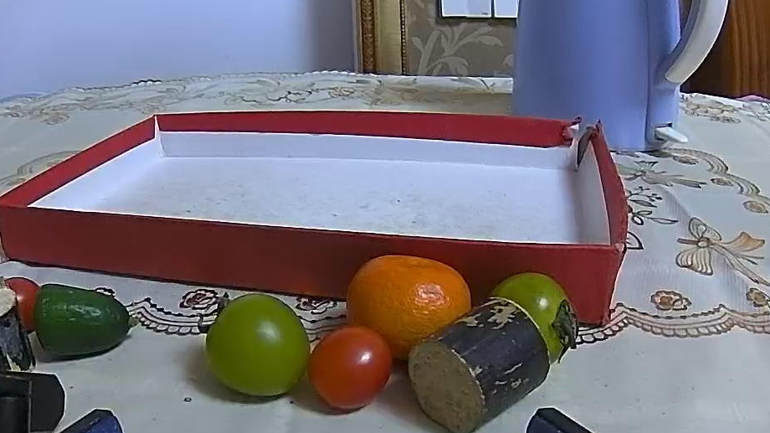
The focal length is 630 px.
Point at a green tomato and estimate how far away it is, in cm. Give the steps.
Pixel: (257, 344)
Edge pixels: (217, 318), (301, 377)
Size in the image = sqrt((301 - 217)**2 + (377 - 318)**2) = 103 px
Actual size ~ 3.4 cm
Distance from the camera = focal length * actual size / size in the image = 630 * 3.4 / 103 = 20.8 cm
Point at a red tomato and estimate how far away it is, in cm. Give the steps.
Pixel: (351, 367)
Edge pixels: (318, 398), (380, 337)
Size in the image = sqrt((380 - 318)**2 + (398 - 337)**2) = 87 px
Actual size ~ 2.8 cm
Distance from the camera = focal length * actual size / size in the image = 630 * 2.8 / 87 = 20.3 cm
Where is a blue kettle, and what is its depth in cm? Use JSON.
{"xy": [613, 1], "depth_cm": 40.2}
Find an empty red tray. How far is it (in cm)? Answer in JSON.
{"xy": [265, 248], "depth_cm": 26.2}
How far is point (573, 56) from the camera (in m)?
0.433
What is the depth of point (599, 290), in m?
0.227
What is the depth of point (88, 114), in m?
0.636
